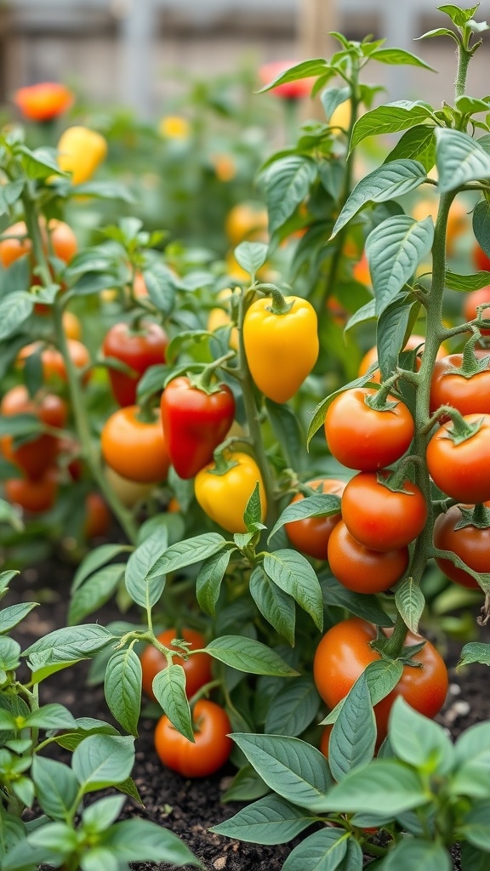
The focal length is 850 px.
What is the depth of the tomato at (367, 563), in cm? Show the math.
Opposite edges: (327, 542), (403, 574)
Actual size: about 9.0 cm
Size in the image = sqrt((403 - 327)^2 + (574 - 542)^2) = 82 px
Distance from the camera = focal length * actual size / size in the image = 850 * 9.0 / 82 = 93.3 cm
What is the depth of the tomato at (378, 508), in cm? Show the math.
Opposite edges: (341, 512), (426, 512)
Actual size: about 8.7 cm
Size in the image = 426 - 341 = 85 px
Distance from the camera = focal length * actual size / size in the image = 850 * 8.7 / 85 = 87.0 cm
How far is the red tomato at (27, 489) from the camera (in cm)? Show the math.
Opposite edges: (5, 490), (56, 490)
Actual size: about 10.3 cm
Size in the image = 56 - 5 = 51 px
Distance from the camera = focal length * actual size / size in the image = 850 * 10.3 / 51 = 171.7 cm
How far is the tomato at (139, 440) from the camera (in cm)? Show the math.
Opposite edges: (135, 405), (135, 483)
Actual size: about 11.3 cm
Size in the image = 483 - 405 = 78 px
Distance from the camera = focal length * actual size / size in the image = 850 * 11.3 / 78 = 123.1 cm
